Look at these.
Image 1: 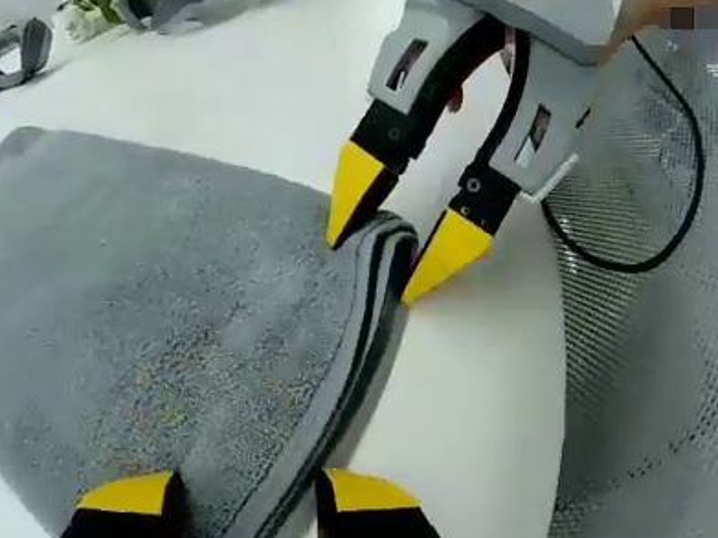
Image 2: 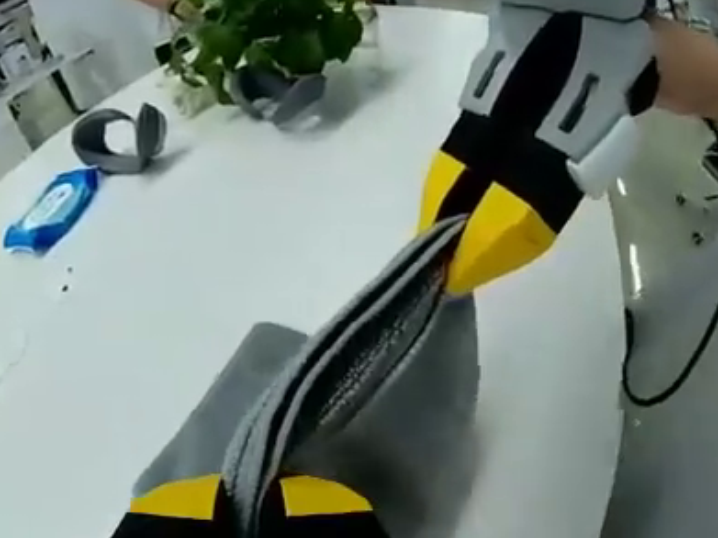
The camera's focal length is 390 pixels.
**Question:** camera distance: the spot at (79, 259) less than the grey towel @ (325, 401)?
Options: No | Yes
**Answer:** No

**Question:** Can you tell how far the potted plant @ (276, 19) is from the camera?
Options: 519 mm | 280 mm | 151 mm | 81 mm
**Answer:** 519 mm

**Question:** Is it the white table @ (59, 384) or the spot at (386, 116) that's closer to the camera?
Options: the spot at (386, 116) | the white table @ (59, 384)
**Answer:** the white table @ (59, 384)

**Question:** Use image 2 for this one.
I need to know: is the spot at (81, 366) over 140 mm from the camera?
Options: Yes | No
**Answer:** Yes

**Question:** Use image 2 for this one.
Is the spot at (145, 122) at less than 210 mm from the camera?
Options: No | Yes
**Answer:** No

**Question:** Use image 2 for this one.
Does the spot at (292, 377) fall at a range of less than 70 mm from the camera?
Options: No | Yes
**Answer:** No

